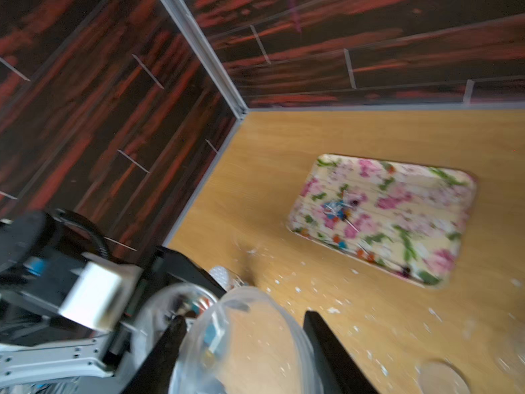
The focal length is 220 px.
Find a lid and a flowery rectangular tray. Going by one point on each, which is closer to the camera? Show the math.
Lid: at (246, 356), depth: about 9.6 cm
Flowery rectangular tray: at (404, 205), depth: about 43.4 cm
Comparison: 9.6 < 43.4
Closer to the camera: lid
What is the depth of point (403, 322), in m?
0.360
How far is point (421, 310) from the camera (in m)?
0.356
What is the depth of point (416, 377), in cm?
32.5
